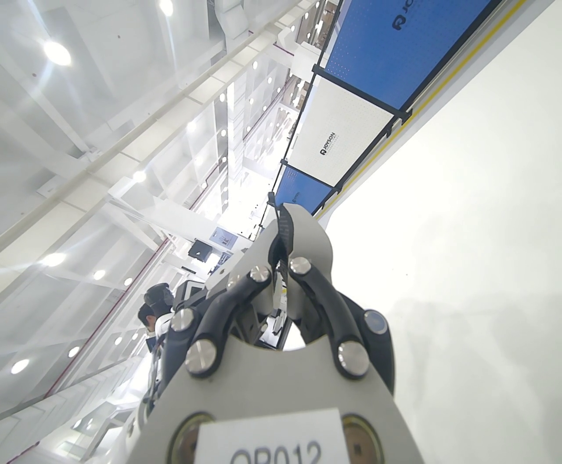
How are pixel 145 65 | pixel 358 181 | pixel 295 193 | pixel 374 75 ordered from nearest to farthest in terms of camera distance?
pixel 374 75 < pixel 358 181 < pixel 295 193 < pixel 145 65

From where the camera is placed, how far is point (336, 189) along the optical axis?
132.54 inches

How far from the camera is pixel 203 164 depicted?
7894 mm

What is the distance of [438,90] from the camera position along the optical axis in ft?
5.632

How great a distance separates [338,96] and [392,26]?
0.663 m

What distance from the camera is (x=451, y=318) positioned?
17.3 centimetres

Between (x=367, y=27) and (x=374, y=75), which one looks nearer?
(x=367, y=27)

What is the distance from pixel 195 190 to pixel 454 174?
8.678m

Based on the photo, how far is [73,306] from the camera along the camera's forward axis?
19.190ft

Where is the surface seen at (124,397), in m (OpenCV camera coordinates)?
(-5.491, 5.988, 6.695)

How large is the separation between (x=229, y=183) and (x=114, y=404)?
28.667 ft

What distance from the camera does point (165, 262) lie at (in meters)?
7.742

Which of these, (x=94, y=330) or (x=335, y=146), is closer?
(x=335, y=146)

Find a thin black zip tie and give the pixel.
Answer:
(272, 198)

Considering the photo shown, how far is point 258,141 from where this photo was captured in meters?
8.470

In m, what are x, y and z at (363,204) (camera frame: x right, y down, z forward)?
(0.191, -0.045, 0.472)

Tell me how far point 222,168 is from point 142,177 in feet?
10.195

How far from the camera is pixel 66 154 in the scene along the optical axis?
5.000 metres
